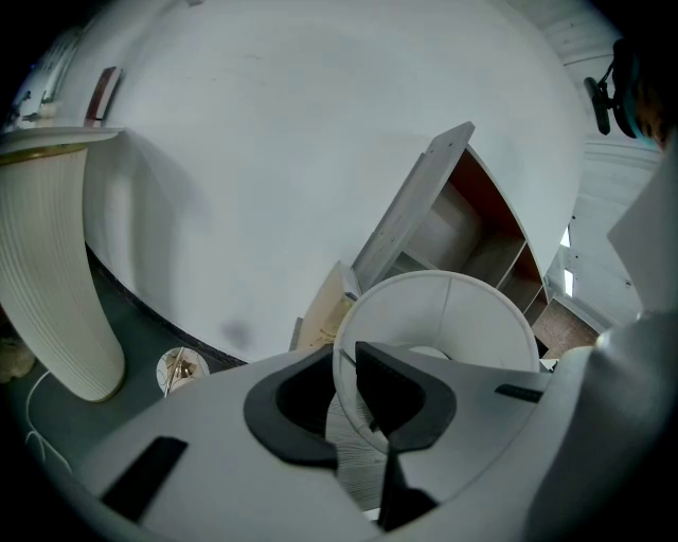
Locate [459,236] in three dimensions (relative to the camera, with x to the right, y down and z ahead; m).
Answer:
(0.338, -0.091, 0.395)

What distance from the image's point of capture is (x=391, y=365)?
0.074 meters

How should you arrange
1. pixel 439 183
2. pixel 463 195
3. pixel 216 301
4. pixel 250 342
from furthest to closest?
pixel 250 342
pixel 216 301
pixel 463 195
pixel 439 183

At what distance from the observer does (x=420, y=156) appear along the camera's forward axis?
30.8 centimetres

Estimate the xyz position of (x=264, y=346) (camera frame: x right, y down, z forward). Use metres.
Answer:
(-0.277, 0.283, 0.509)

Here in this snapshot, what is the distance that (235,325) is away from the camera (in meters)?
0.467

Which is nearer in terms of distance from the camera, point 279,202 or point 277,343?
point 279,202

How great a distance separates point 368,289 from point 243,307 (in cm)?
39.4

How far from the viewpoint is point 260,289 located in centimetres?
42.2

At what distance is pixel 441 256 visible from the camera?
41.6cm

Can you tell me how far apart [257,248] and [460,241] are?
559mm

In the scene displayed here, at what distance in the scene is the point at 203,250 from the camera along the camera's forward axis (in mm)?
365

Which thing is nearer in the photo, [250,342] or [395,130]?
[395,130]

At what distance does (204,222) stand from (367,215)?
418 mm

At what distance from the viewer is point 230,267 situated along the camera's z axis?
1.284 ft

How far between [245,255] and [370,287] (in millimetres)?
326

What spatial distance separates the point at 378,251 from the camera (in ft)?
1.041

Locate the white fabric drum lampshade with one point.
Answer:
[466,307]
